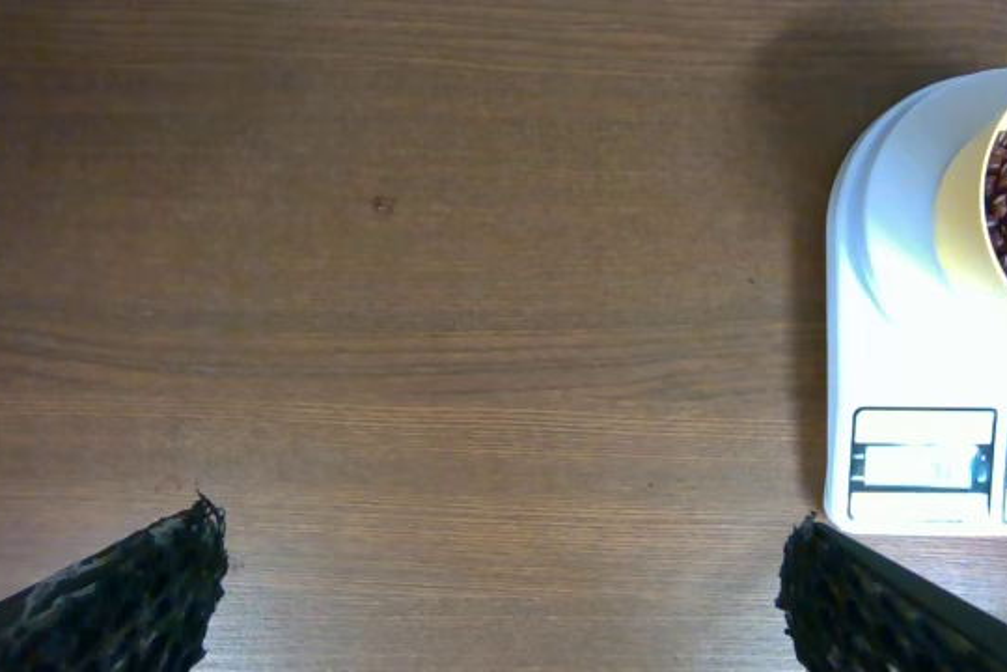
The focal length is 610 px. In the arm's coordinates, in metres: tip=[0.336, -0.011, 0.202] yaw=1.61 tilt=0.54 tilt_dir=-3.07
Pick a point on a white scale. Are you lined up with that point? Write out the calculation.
White scale: pixel (966, 409)
Where the gripper would land: (520, 438)
Gap right in the picture: about 0.213 m
Gap up in the picture: about 0.018 m
Picture right, in the arm's axes = (cos(yaw), sin(yaw)) = (cos(1.61), sin(1.61)) = (-0.039, 0.999)
Picture up, in the arm's axes = (-sin(yaw), cos(yaw)) = (-0.999, -0.039)
Move = gap right * picture right + gap up * picture up = 0.213 * (-0.039, 0.999) + 0.018 * (-0.999, -0.039) = (-0.026, 0.212) m
New position = tip + move = (0.336, -0.011) + (-0.026, 0.212) = (0.310, 0.201) m
Distance to move = sqrt((-0.026)^2 + 0.212^2) = 0.214 m
Lined up (within 0.02 m)? 0.214 >= 0.02, so no
